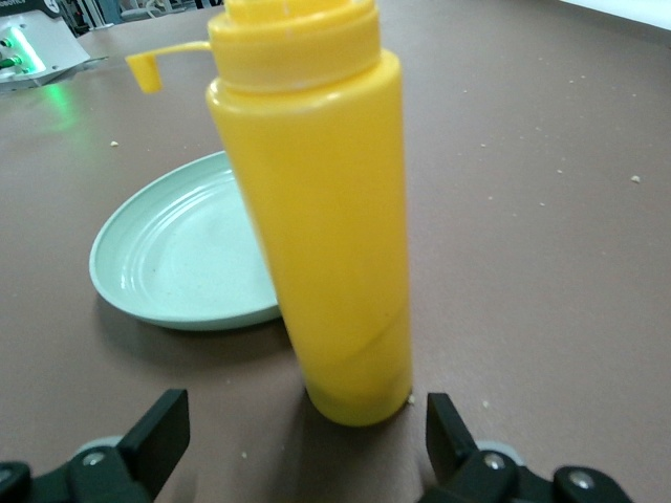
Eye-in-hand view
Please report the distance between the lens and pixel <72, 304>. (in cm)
about 25.4 cm

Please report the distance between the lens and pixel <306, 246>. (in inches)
about 4.0 in

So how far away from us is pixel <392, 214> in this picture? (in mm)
about 106 mm

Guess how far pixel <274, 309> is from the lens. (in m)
about 0.188 m

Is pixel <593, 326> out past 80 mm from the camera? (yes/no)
yes

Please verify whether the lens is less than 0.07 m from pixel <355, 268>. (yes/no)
no

